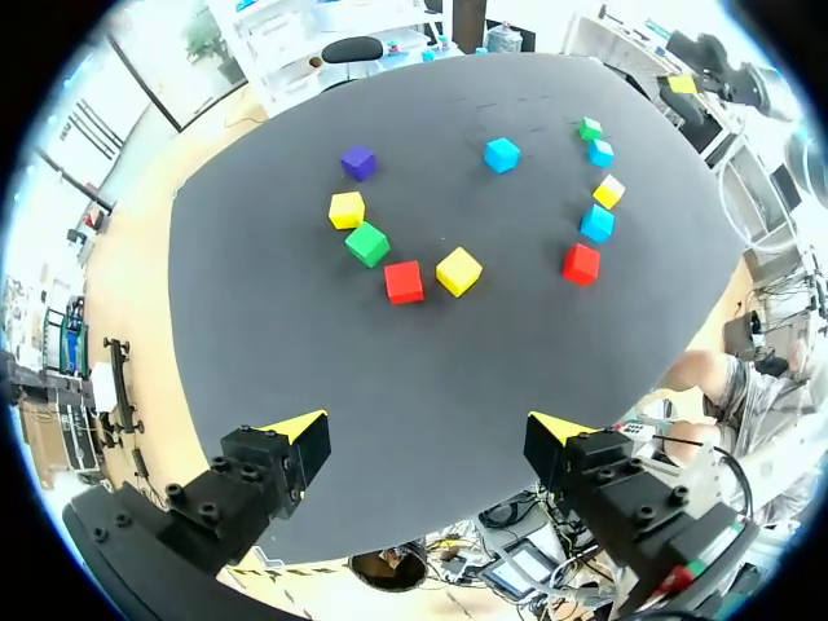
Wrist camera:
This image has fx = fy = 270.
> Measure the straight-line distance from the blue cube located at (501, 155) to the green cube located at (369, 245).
The Euclidean distance from the blue cube located at (501, 155) to the green cube located at (369, 245) measures 18.9 centimeters.
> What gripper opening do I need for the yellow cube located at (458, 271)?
Measured across, the yellow cube located at (458, 271) comes to 3.6 centimeters.
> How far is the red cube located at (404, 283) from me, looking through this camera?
The depth of the red cube located at (404, 283) is 24.0 centimeters.
